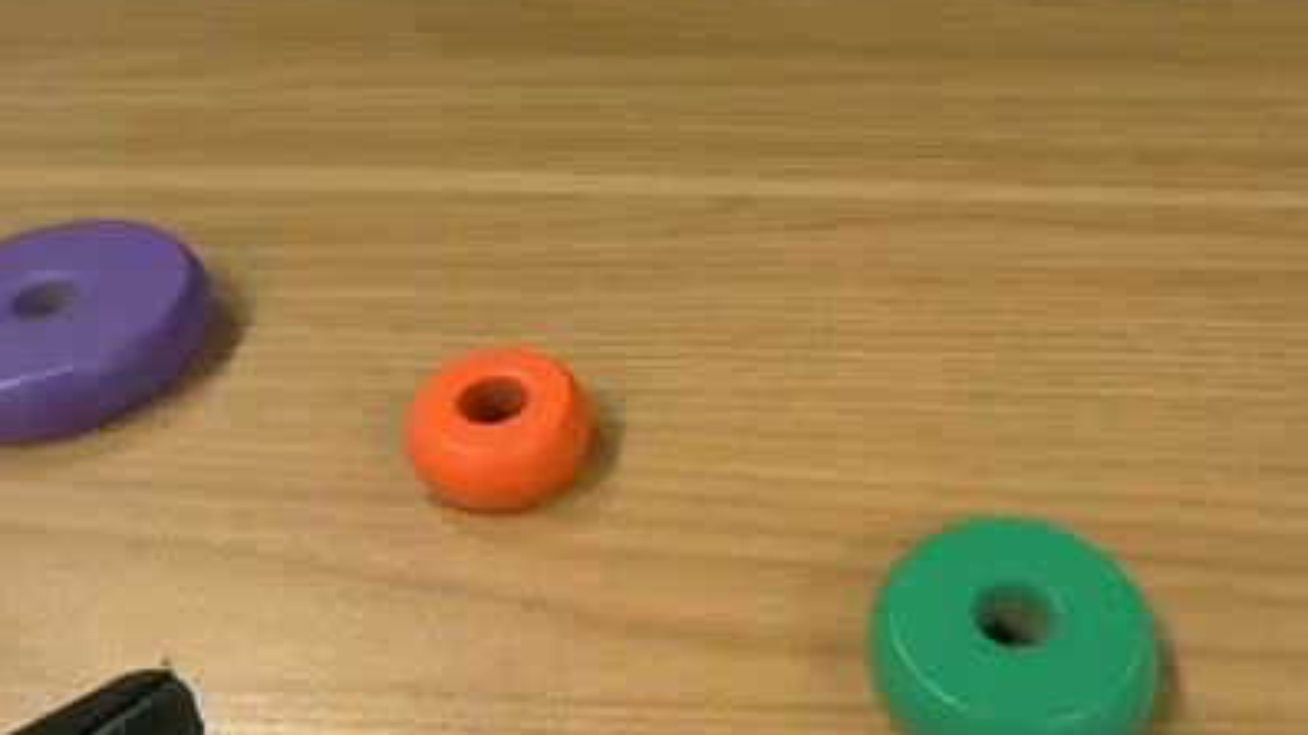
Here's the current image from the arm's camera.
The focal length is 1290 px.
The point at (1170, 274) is 0.0 cm above the work surface.
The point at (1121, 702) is 1.8 cm above the work surface.
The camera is 22.9 cm above the work surface.
